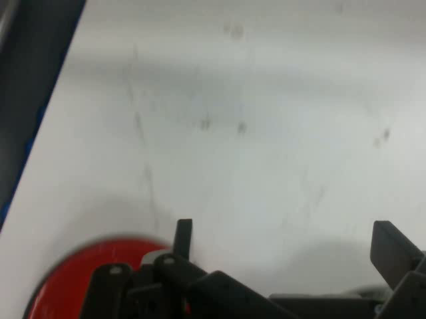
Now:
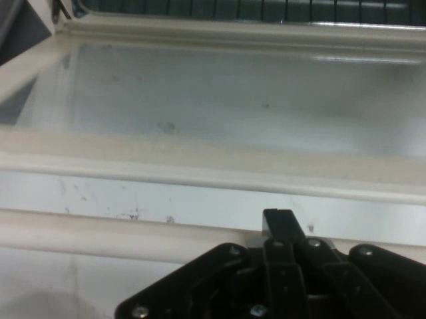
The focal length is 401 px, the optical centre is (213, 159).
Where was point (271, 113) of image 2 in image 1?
[341, 25]
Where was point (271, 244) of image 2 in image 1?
on the gripper
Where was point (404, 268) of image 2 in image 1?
out of view
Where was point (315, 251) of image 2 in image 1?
on the gripper
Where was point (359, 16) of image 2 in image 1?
out of view
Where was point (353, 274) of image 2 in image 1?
on the gripper
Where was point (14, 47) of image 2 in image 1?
out of view
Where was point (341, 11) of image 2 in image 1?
out of view
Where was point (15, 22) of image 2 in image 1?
out of view
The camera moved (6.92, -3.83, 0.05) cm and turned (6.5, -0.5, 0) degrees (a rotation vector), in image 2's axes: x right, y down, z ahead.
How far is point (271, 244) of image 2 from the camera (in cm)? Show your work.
Match in image 1: it moves with the camera, so can't triangulate
Depth by eye ≈ 13.6 cm
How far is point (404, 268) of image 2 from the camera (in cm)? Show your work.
Match in image 1: out of view, so can't triangulate
Depth by eye ≈ 12.4 cm
